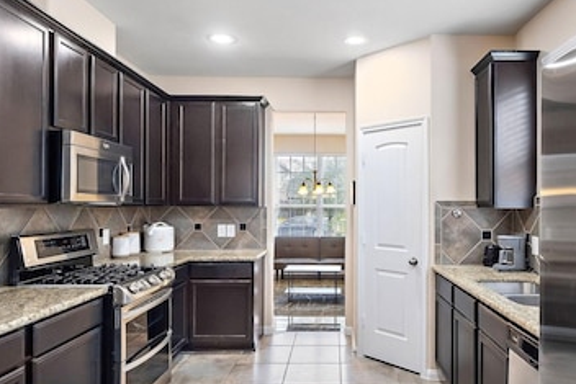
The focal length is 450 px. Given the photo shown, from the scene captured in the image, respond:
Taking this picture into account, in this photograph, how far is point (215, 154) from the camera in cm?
463

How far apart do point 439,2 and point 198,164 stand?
2.71 meters

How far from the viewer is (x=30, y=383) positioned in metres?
2.13

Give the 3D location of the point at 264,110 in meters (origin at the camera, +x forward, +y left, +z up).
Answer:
(4.86, 0.22, 0.86)

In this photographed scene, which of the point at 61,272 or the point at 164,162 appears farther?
the point at 164,162

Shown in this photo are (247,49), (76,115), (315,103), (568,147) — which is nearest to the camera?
(568,147)

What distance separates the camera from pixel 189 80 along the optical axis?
5.16 m

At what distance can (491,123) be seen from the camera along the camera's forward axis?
10.1 feet

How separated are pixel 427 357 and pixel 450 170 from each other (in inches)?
59.3

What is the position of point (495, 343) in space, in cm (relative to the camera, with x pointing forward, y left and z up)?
(215, -105, -77)

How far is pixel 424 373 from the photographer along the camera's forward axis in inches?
137

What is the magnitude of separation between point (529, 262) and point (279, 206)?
5995 mm

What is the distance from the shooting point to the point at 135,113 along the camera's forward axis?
3.90 metres

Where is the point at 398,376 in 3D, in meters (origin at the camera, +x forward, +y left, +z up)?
(3.56, -0.91, -1.50)

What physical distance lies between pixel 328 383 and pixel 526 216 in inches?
78.3

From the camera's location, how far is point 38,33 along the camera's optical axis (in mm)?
2606

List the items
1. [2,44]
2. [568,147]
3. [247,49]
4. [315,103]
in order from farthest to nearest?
[315,103] → [247,49] → [2,44] → [568,147]

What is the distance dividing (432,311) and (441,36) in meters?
2.23

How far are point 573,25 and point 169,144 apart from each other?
11.8 feet

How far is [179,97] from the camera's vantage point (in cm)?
463

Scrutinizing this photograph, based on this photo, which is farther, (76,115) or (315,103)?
(315,103)

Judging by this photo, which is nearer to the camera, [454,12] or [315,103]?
[454,12]

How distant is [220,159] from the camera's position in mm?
4636
